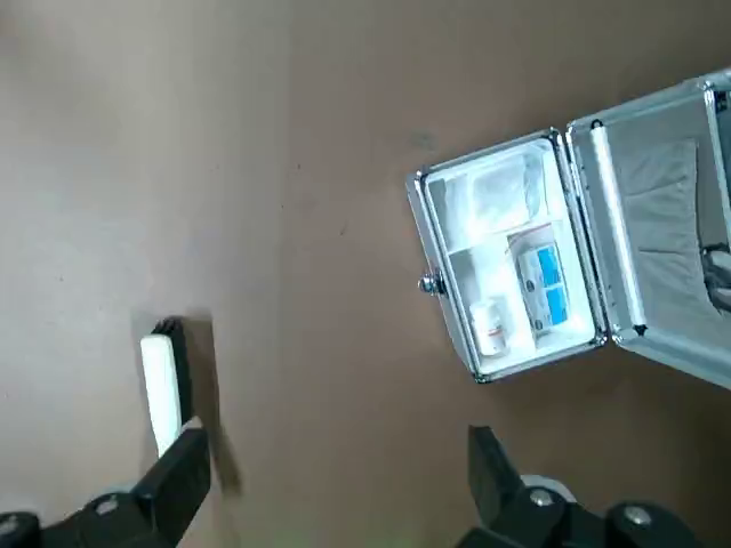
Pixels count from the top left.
The TCP must translate sideways to align with the small white bottle, by 0.14m to the right.
Only counting the approach direction, the small white bottle is forward of the fingertip plane by 0.35m.
